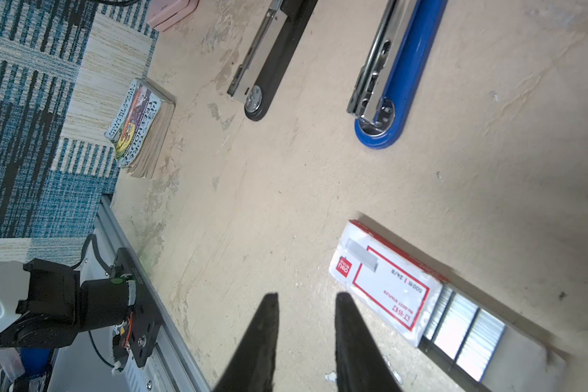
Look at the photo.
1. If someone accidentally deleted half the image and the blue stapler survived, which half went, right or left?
Left.
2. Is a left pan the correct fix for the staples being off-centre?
No.
